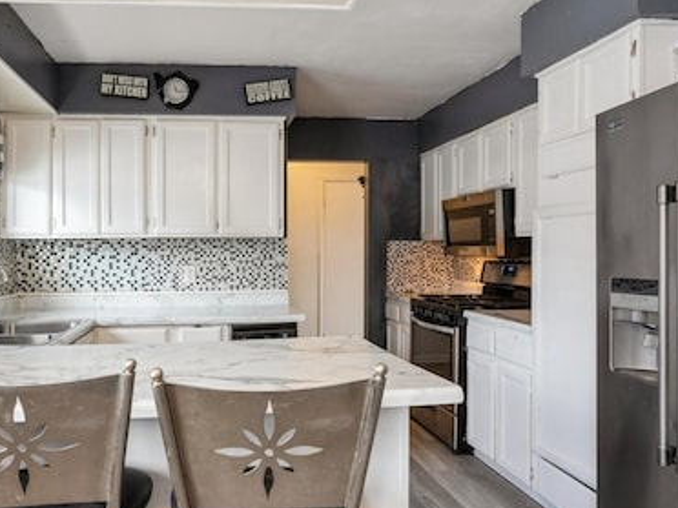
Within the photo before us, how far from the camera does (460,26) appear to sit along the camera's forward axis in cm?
337

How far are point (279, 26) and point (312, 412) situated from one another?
2623 mm

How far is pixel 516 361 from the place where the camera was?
3362mm

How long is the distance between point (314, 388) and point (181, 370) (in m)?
0.65

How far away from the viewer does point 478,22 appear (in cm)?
333

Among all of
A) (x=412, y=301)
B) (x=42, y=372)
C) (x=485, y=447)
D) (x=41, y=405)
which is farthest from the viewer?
(x=412, y=301)

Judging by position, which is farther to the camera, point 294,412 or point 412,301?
point 412,301

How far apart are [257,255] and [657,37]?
8.95 feet

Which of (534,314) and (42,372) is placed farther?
(534,314)

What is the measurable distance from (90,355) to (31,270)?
8.31 ft

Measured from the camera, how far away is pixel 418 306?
176 inches

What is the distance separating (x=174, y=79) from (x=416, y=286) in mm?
2771

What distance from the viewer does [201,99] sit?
393cm

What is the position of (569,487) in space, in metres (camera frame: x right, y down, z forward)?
(1.03, 1.07, 2.89)

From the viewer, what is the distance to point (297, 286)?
18.8ft

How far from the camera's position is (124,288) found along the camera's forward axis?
4.08m

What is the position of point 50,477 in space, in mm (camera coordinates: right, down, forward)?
(-541, 422, 1040)

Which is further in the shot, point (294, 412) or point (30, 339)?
point (30, 339)

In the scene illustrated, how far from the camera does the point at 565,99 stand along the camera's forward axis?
9.77ft

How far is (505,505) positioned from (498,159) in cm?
212

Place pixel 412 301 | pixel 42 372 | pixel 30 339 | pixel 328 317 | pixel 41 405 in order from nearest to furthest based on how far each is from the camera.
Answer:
1. pixel 41 405
2. pixel 42 372
3. pixel 30 339
4. pixel 412 301
5. pixel 328 317

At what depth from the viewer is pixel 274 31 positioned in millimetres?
3320

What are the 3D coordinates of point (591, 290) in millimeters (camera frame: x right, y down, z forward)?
(1067, 161, 2760)
